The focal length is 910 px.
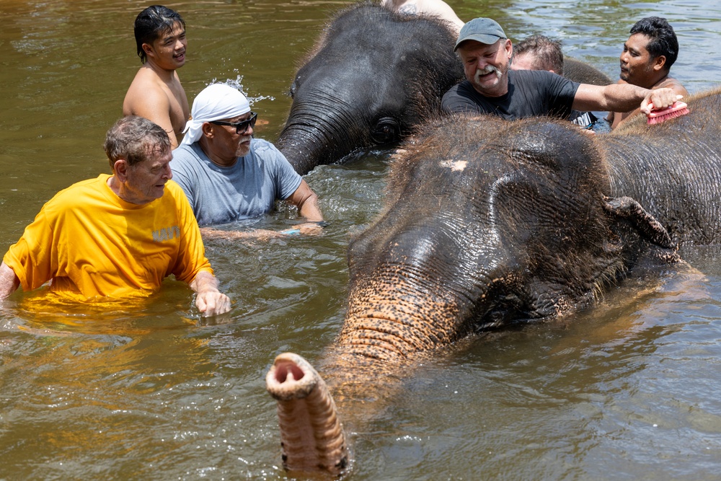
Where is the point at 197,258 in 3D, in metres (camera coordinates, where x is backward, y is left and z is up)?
(-4.70, 0.84, -0.09)

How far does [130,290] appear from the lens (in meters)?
4.61

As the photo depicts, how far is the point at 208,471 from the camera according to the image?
312 cm

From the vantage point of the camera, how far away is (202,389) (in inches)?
148

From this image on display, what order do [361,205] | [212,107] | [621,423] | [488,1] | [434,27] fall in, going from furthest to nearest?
1. [488,1]
2. [434,27]
3. [361,205]
4. [212,107]
5. [621,423]

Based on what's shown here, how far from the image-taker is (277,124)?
882cm

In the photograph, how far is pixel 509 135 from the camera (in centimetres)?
411

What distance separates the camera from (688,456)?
3244 mm

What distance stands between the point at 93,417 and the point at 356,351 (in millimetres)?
1059

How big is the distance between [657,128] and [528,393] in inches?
87.4

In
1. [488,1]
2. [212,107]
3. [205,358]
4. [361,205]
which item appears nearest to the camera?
[205,358]

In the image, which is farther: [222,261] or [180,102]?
[180,102]

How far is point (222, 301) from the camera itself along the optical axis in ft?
14.3

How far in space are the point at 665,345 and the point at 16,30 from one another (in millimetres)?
11584

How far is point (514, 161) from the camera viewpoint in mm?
4020

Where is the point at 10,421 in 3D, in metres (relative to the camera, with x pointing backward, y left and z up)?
(-3.51, 1.35, -0.70)

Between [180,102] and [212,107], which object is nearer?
[212,107]

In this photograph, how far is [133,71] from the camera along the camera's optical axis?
10.8m

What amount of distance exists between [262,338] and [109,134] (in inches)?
47.5

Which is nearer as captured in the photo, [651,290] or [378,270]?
[378,270]

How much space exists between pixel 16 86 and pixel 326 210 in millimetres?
5388

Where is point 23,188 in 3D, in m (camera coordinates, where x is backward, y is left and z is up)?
(-6.96, 2.57, 0.40)

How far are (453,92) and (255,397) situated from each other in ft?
9.53
